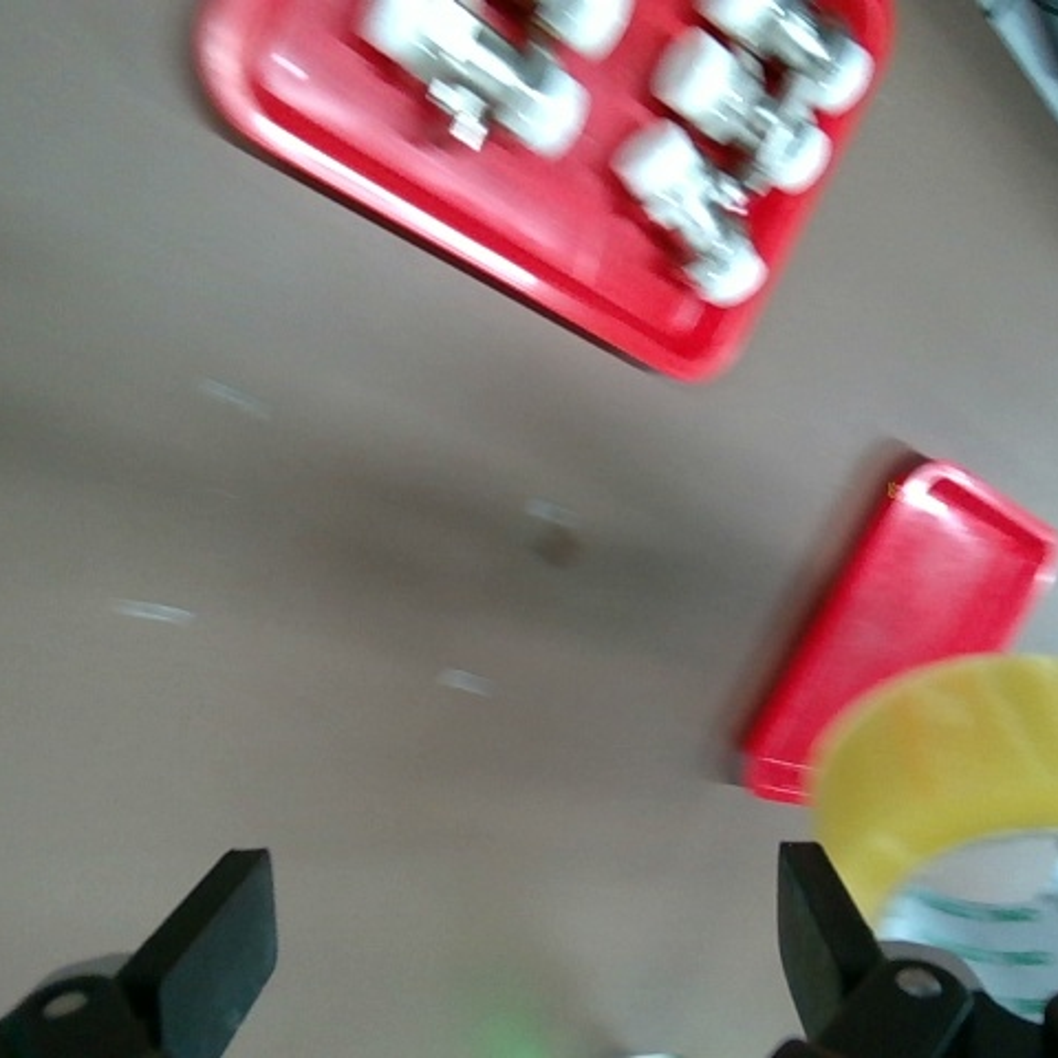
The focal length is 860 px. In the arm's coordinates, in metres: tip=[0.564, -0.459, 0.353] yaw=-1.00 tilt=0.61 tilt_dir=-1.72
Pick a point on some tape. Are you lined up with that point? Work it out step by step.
Tape: at (1041, 770)
Spot straight below the gripper: (246, 388)
Gap right in the image ≈ 0.147 m
Gap up in the image ≈ -0.035 m
Image right, in the arm's axes = (cos(yaw), sin(yaw)) = (cos(-1.00), sin(-1.00)) = (0.540, -0.841)
Image up, in the arm's axes = (-sin(yaw), cos(yaw)) = (0.841, 0.540)
Move = gap right × image right + gap up × image up = 0.147 × (0.540, -0.841) + (-0.035) × (0.841, 0.540) = (0.050, -0.143) m
New position = tip + move = (0.564, -0.459) + (0.050, -0.143) = (0.614, -0.602) m
Distance to move = √(0.050² + (-0.143)²) = 0.151 m
Lined up (within 0.02 m)? 0.151 ≥ 0.02, so no
